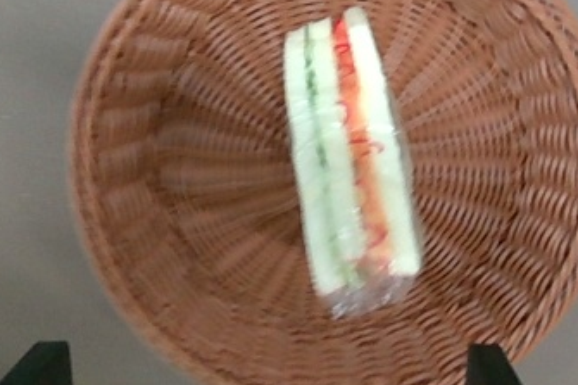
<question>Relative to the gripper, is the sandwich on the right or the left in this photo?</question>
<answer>Right</answer>
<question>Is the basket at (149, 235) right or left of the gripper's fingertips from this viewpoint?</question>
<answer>Left</answer>
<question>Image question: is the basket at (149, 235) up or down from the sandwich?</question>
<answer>Down</answer>
